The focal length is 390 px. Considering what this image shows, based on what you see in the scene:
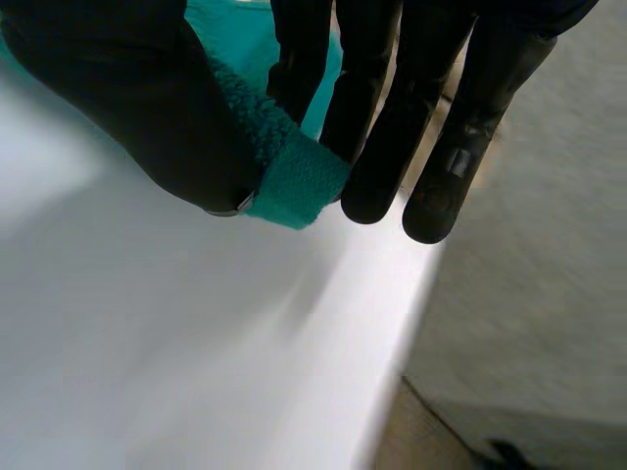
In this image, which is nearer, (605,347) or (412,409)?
(605,347)

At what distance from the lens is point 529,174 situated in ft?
2.253

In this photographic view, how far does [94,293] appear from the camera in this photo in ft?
0.708

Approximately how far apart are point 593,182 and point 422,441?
3.397 feet

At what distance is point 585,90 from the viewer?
0.579 meters

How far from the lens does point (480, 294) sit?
0.891m

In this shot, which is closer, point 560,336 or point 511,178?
point 511,178

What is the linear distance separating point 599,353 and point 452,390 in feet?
1.426

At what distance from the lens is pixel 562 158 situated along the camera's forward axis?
0.646 meters

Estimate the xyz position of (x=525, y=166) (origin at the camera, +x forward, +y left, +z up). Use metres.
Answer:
(0.681, -0.383, 0.115)

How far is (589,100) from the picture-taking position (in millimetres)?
584

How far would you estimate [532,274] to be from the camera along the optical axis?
799 mm

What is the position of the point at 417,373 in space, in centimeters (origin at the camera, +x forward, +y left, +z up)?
(119.4, -33.4, -44.1)

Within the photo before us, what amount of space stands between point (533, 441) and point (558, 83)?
3.384 ft

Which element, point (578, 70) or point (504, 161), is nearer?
point (578, 70)

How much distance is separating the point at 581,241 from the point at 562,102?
27.2 centimetres

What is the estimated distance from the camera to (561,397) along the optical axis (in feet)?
3.159
